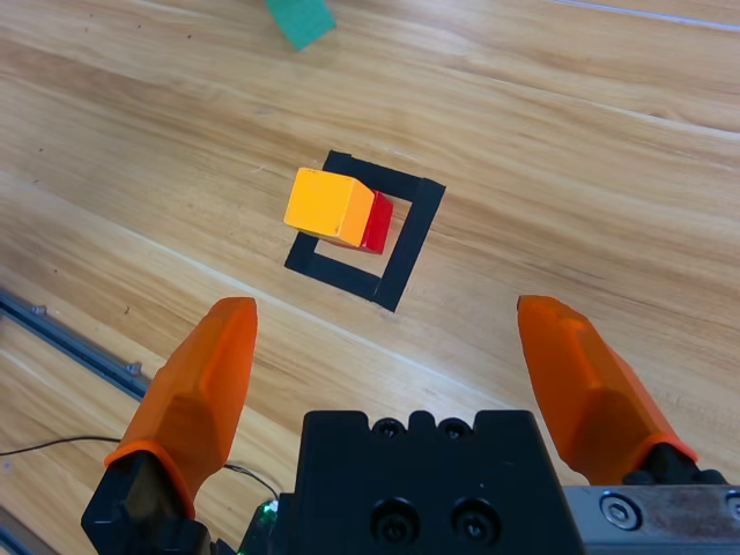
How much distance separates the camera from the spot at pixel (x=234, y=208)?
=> Roughly 395 millimetres from the viewpoint.
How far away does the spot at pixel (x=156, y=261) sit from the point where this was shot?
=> I'd estimate 415 millimetres.
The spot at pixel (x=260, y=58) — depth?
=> The depth is 402 millimetres.
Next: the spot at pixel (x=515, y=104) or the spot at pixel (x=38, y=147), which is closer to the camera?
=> Pretty sure it's the spot at pixel (x=515, y=104).
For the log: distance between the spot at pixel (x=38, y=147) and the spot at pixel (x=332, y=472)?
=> Looks like 562 millimetres.
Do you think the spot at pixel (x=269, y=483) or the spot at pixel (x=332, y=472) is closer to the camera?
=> The spot at pixel (x=332, y=472), it seems.
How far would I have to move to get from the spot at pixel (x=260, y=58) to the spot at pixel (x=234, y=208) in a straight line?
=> I'd say 138 millimetres.
